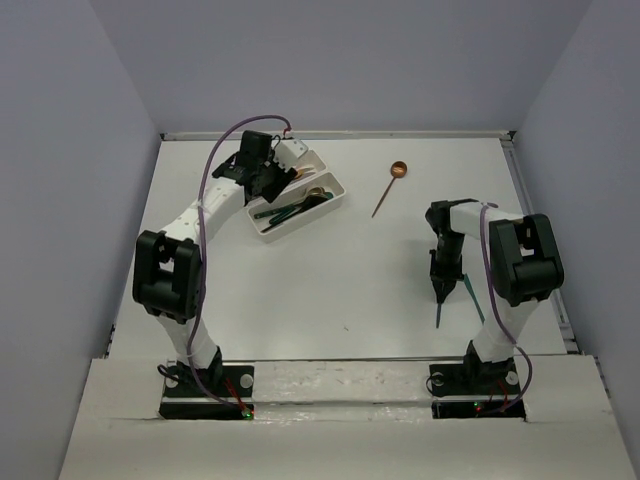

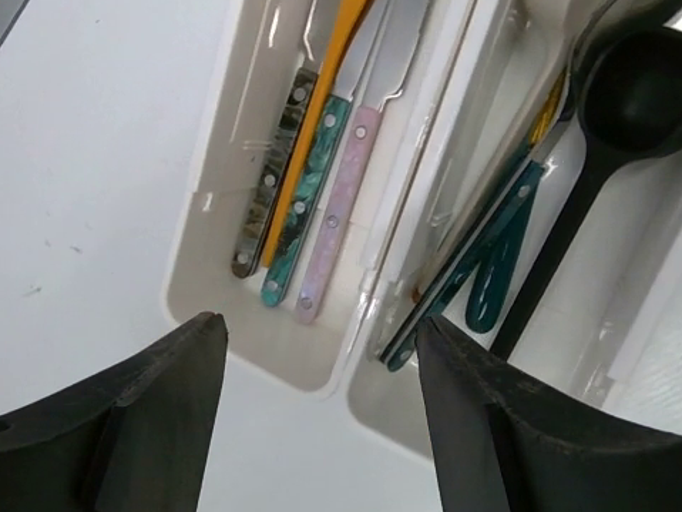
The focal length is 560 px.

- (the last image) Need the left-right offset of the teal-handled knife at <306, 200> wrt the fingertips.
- left 0.010m
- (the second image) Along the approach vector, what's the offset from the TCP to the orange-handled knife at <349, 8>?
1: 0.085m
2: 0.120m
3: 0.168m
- 3
